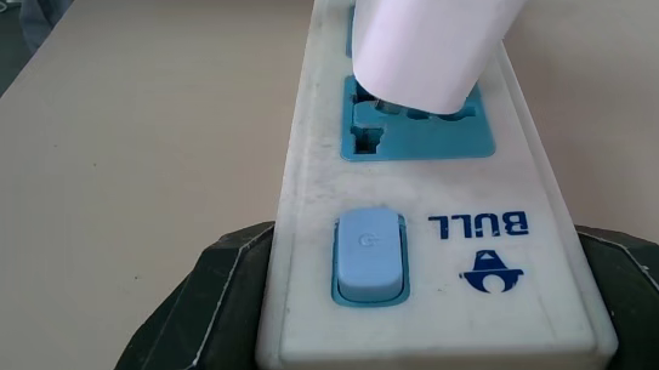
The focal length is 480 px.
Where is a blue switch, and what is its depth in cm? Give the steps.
Location: (367, 255)
Endpoints: (334, 257), (405, 257)
Size in pixels = 405 - 334 = 71 px
Physical size ≈ 1.2 cm
Depth = focal length · physical size / size in pixels = 480 · 1.2 / 71 = 8.1 cm
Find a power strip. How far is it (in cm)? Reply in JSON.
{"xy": [424, 268], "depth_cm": 8.0}
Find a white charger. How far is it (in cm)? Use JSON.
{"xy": [442, 0], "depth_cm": 7.6}
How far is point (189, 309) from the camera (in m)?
0.064
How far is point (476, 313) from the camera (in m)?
0.074
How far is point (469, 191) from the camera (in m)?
0.091
